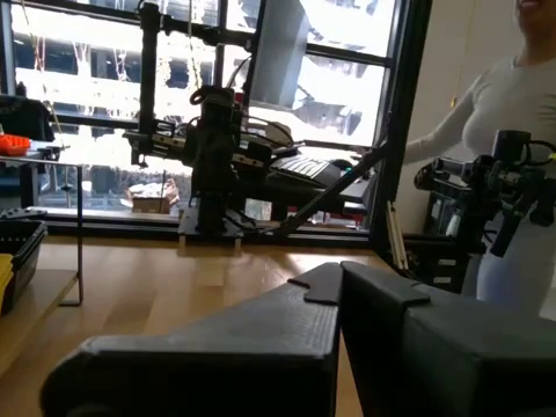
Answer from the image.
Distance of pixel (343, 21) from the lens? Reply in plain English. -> Relative to the camera, pixel (343, 21) sits at a depth of 288.7 cm.
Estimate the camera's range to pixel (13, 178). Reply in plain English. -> The camera is separated from pixel (13, 178) by 310.9 cm.
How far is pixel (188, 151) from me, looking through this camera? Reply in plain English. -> The camera is separated from pixel (188, 151) by 62.2 cm.
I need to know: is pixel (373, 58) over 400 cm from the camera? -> no
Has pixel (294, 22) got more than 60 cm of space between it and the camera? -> yes
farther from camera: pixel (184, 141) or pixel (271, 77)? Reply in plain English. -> Seen from the camera, of pixel (184, 141) and pixel (271, 77) the further one is pixel (271, 77).
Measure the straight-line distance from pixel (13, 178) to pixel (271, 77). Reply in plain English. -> Pixel (13, 178) and pixel (271, 77) are 292.8 cm apart.
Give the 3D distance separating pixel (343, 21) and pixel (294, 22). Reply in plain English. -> Measured in 3D, the distance from pixel (343, 21) to pixel (294, 22) is 203.4 cm.
